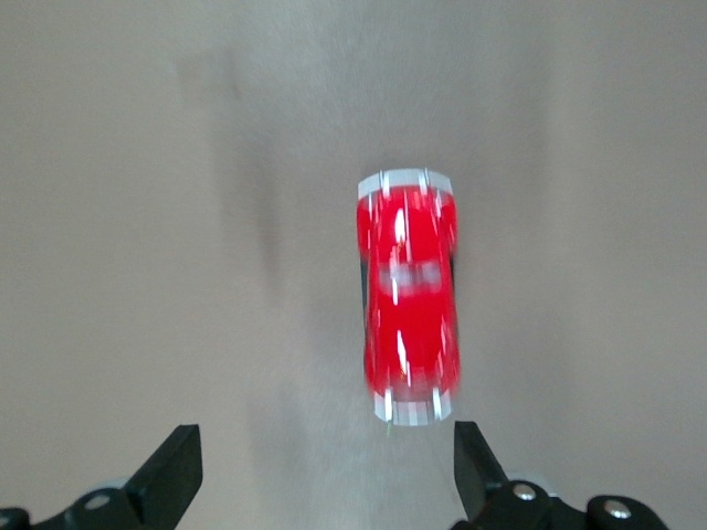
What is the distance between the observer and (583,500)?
8.96 inches

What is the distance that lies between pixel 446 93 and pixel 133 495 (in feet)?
0.638

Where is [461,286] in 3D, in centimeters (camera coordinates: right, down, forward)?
(5.2, 0.8, 21.3)

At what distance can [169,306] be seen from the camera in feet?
0.737

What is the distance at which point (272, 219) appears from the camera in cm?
21.3

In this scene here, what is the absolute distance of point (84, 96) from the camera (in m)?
0.210

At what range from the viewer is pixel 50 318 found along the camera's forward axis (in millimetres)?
230

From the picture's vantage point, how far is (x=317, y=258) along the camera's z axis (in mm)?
215

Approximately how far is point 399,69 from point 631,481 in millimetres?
242

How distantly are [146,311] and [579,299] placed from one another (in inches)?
8.75

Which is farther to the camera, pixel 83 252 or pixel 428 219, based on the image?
pixel 83 252

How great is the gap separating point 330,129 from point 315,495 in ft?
0.642

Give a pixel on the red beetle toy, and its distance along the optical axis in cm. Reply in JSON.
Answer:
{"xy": [408, 296], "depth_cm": 16.6}

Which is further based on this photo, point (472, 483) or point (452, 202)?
point (452, 202)

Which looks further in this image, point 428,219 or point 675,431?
point 675,431

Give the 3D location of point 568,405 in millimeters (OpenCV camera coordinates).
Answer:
(109, 70, 220)

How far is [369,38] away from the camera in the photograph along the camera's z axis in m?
0.197

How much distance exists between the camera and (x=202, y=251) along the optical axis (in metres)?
0.218
